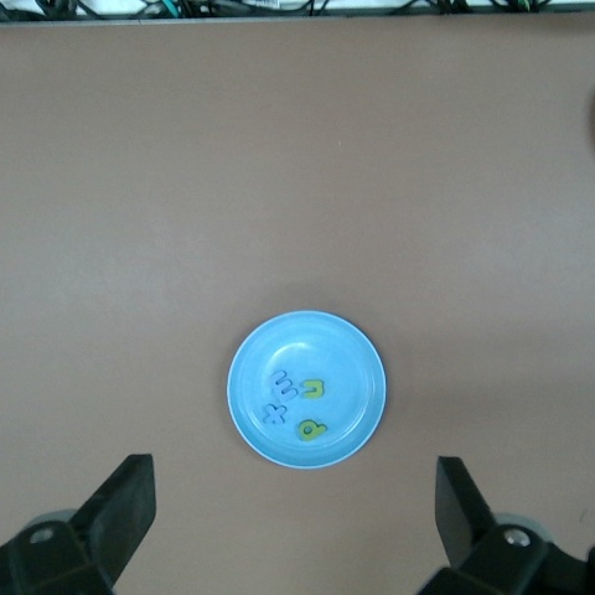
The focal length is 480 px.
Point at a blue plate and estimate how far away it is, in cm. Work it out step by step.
Position in the image: (305, 381)
Opposite edges: (228, 389), (384, 389)
Size in pixels = 384 - 228 = 156 px
True size ≈ 19.7 cm
Depth = focal length * true size / size in pixels = 480 * 19.7 / 156 = 60.6 cm
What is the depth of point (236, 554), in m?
0.625
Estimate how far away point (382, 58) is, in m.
0.640
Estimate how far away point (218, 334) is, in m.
0.625
